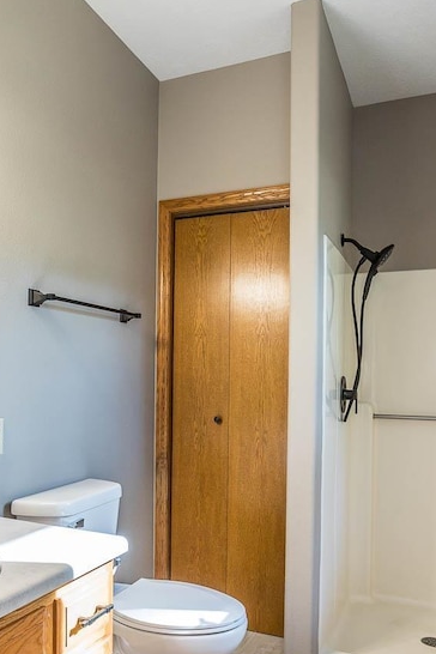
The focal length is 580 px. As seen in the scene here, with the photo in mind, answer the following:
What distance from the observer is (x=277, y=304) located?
274cm

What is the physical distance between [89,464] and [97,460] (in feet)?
0.21

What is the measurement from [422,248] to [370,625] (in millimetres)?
1874

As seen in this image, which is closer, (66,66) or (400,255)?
(66,66)

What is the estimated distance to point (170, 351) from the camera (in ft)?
9.46

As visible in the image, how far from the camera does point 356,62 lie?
2.83m

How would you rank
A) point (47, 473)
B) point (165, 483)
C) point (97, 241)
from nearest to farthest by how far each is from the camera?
point (47, 473), point (97, 241), point (165, 483)

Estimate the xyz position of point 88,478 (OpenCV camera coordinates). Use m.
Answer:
(-0.51, 0.59, 2.20)

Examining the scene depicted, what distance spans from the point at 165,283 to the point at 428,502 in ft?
5.69

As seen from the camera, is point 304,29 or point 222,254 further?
point 222,254

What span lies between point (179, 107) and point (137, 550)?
2136 mm

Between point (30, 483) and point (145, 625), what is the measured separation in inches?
23.4

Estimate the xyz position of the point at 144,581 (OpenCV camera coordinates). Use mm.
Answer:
(-266, 920, 2007)

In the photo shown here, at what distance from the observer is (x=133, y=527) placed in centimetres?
258

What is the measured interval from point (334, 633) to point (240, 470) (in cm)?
83

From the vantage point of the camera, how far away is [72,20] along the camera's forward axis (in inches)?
88.9

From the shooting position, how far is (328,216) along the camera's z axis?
2535 mm

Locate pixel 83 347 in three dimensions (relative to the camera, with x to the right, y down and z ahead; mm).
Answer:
(-524, 86, 2223)

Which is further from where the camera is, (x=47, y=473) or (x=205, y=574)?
(x=205, y=574)

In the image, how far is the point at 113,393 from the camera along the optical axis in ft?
7.98

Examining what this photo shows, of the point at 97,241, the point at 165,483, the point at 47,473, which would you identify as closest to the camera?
the point at 47,473

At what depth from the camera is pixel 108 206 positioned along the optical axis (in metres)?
2.45

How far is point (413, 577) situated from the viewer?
2935 mm
